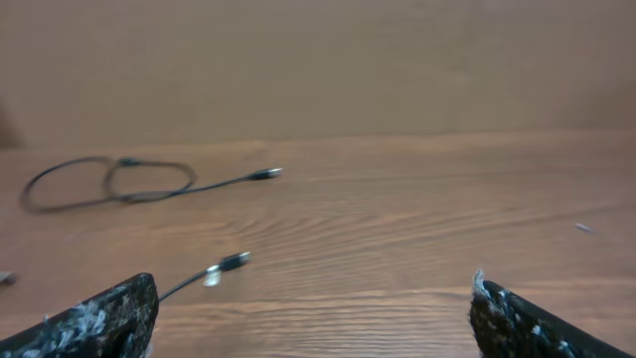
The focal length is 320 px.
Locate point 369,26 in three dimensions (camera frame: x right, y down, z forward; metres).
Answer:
(0.083, -0.255, 0.535)

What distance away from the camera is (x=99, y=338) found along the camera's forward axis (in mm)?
71

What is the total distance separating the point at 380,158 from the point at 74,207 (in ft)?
1.475

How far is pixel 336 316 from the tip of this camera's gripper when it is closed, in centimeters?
20.5

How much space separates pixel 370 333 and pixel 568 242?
10.31 inches

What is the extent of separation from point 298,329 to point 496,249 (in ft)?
0.759

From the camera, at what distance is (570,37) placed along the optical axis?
1.860 ft

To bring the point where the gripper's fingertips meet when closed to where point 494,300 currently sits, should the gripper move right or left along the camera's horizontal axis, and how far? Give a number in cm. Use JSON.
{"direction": "right", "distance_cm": 4.7}

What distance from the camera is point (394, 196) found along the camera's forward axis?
0.441m

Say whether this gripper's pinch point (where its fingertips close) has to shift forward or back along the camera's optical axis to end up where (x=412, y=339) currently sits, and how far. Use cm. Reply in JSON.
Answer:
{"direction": "forward", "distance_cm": 16.6}

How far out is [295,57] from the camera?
54.9cm

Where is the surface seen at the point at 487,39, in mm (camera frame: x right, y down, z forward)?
(294, -245, 558)

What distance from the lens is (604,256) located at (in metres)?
0.340

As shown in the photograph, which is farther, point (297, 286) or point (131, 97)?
point (131, 97)

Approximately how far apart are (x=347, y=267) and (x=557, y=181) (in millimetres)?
362

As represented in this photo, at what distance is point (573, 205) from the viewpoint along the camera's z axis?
418mm

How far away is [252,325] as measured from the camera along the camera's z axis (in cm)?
27.4

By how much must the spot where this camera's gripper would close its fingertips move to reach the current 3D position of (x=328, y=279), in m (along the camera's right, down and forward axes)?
(0.010, 0.064, 0.222)

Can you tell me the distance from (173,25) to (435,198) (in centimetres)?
48.2

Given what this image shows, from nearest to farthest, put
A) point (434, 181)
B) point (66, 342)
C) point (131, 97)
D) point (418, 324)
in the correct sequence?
point (66, 342), point (418, 324), point (434, 181), point (131, 97)

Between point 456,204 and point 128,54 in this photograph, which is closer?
point 456,204

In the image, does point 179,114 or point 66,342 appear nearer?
point 66,342

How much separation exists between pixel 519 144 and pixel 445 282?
0.394m

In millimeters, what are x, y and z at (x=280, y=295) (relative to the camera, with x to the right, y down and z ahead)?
(-36, 108, 301)

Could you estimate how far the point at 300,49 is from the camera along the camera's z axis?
0.544 meters

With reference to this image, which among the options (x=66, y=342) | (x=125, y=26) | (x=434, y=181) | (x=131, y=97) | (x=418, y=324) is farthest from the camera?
(x=131, y=97)

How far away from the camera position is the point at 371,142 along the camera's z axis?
596 millimetres
